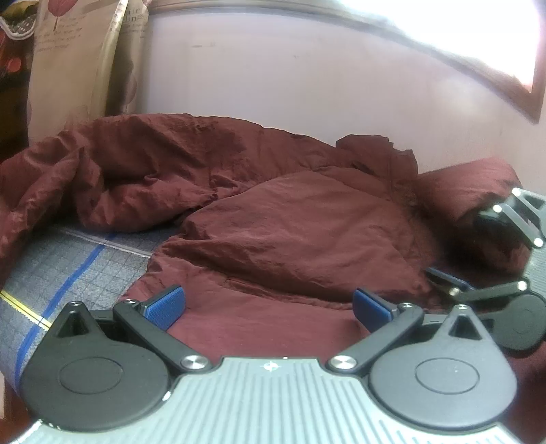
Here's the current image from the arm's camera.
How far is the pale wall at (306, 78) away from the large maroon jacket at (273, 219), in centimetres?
Around 45.4 cm.

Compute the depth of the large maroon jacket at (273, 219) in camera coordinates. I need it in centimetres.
Depth: 21.3 cm.

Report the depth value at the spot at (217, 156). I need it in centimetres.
It's about 28.3 cm away.

